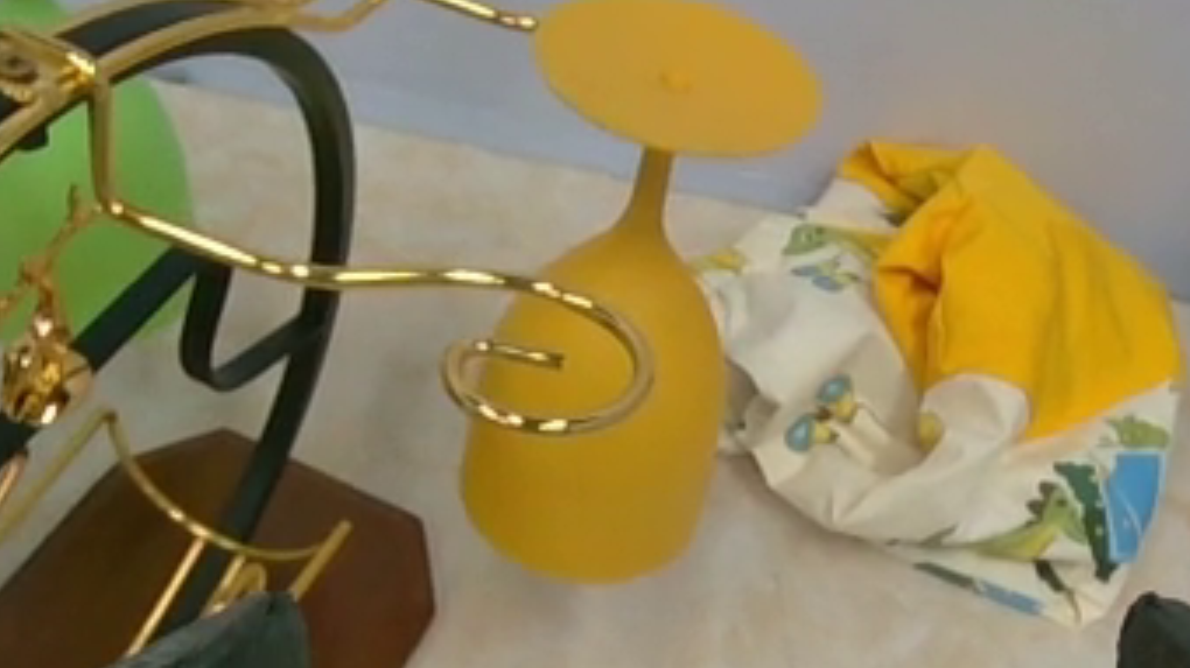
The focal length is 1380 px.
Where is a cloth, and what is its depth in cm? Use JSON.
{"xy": [950, 361], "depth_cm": 57.6}
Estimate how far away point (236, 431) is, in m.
0.555
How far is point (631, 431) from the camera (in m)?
0.428
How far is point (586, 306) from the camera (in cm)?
38.8
